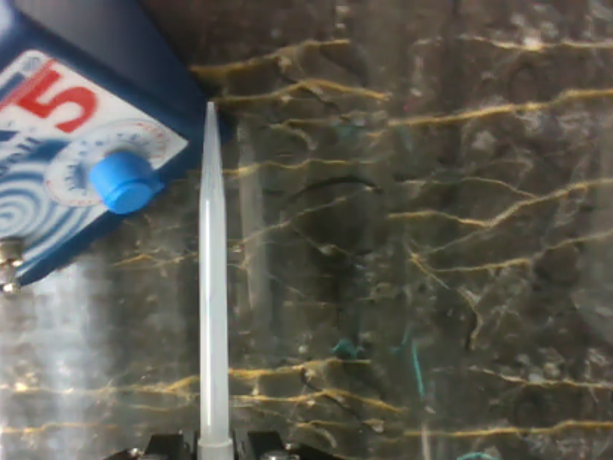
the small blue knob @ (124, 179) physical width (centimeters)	2
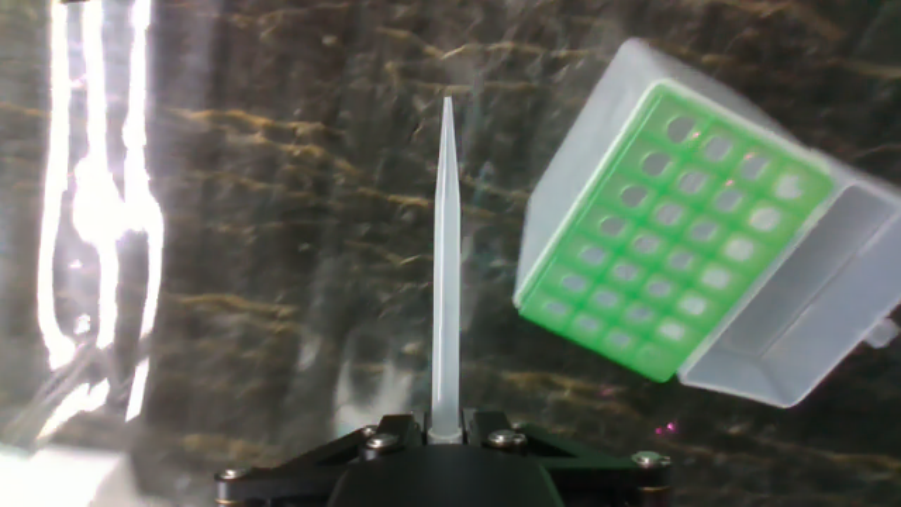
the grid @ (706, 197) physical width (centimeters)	8
